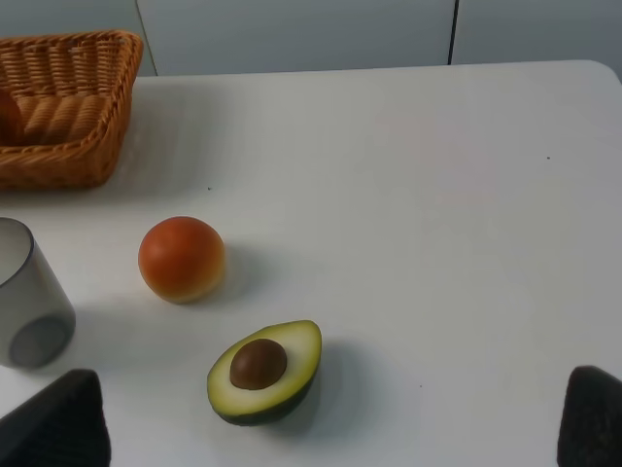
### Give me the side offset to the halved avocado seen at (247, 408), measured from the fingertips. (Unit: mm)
Left: 36 millimeters.

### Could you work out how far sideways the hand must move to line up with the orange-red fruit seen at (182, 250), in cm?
Left: 8.7 centimeters.

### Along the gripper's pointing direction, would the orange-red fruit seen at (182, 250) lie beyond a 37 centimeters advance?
Nope.

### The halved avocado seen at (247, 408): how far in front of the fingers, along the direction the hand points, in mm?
~189 millimeters.

